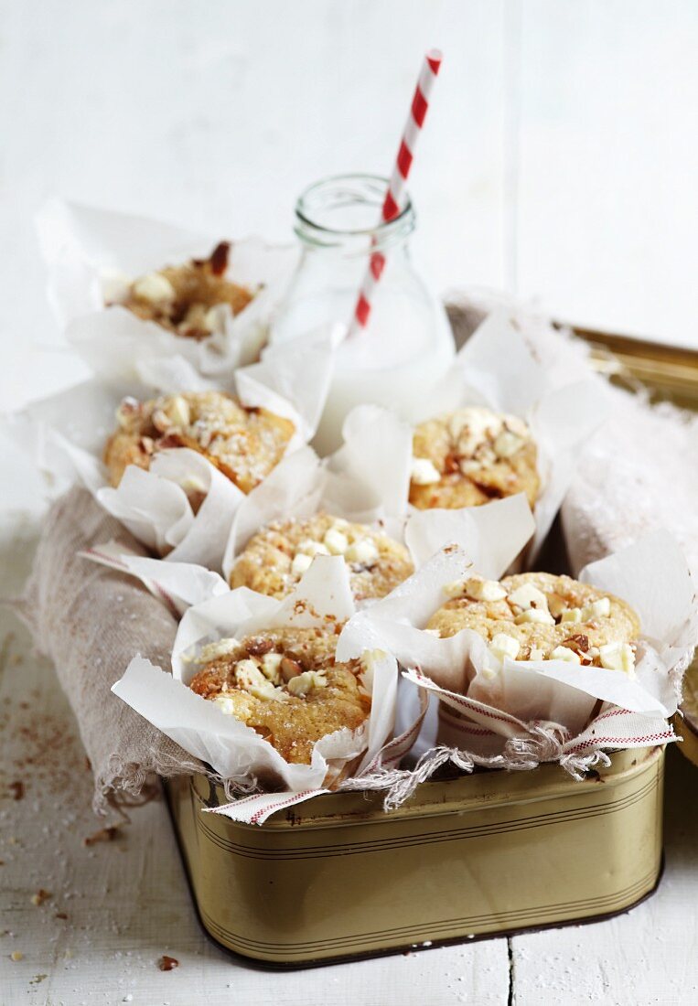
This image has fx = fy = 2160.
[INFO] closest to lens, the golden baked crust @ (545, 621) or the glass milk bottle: the golden baked crust
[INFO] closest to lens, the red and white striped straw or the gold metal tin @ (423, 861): the gold metal tin
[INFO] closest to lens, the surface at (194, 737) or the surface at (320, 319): the surface at (194, 737)
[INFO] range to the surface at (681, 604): 0.787 metres
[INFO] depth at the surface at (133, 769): 0.773 metres
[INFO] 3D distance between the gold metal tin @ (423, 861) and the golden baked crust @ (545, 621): 0.096 metres
